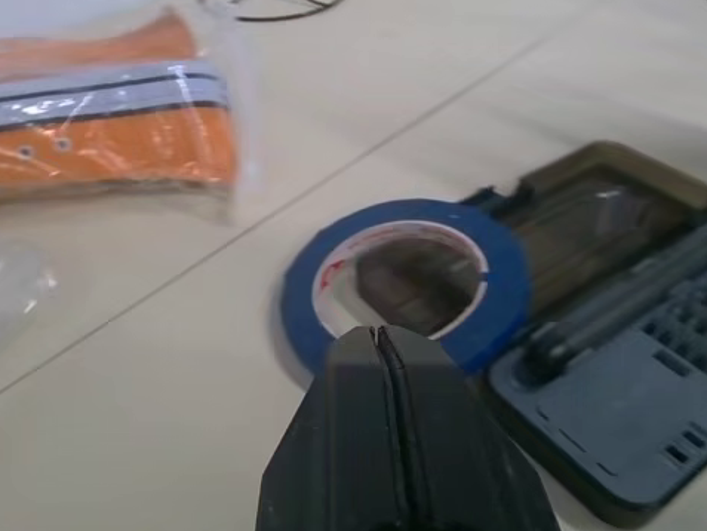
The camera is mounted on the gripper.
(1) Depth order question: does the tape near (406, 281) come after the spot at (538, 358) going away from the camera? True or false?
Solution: true
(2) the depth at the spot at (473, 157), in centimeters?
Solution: I'd say 37.2cm.
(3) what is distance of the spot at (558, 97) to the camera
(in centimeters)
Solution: Roughly 43.2cm from the viewpoint.
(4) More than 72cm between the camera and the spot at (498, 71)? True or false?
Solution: false
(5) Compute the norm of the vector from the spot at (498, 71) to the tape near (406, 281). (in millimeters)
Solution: Looks like 254mm.
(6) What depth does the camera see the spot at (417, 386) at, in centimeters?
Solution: It's roughly 7.1cm from the lens.
